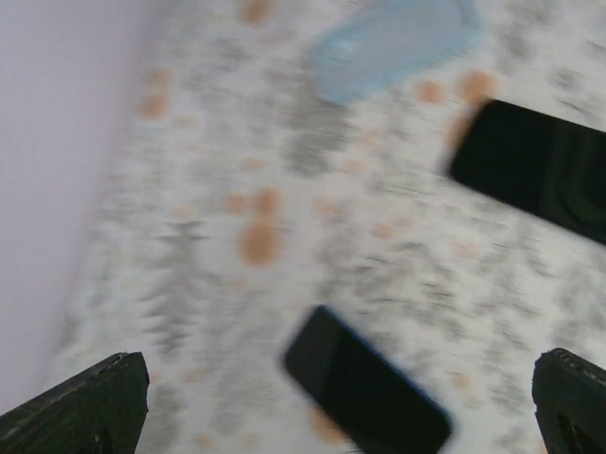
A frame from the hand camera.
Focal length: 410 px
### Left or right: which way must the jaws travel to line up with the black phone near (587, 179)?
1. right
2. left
1.

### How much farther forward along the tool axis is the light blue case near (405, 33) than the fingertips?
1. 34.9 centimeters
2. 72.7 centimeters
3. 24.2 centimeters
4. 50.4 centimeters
1.

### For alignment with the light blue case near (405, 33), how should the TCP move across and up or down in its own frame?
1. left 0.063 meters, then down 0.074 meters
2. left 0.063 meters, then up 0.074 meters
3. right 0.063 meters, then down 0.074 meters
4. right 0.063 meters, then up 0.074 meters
4.

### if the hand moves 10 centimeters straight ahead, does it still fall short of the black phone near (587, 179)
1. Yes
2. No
1.

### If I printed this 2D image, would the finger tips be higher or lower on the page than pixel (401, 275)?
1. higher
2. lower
2.

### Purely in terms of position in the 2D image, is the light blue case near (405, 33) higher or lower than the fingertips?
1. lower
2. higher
2.

